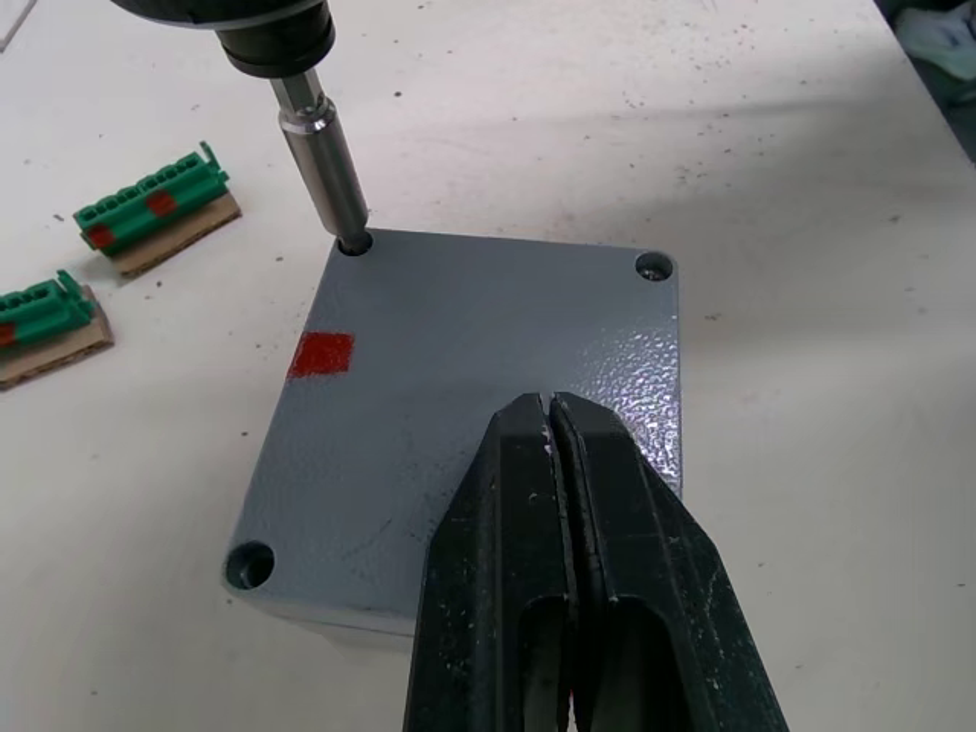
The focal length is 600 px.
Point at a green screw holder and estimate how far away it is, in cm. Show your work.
Pixel: (188, 183)
Endpoints: (84, 239), (219, 165)
Size in pixels = √((219 - 84)² + (239 - 165)²) = 154 px
Physical size ≈ 4.8 cm
Depth = focal length · physical size / size in pixels = 600 · 4.8 / 154 = 18.7 cm
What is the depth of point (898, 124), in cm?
22.4
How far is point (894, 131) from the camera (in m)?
0.222
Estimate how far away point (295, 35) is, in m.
0.086
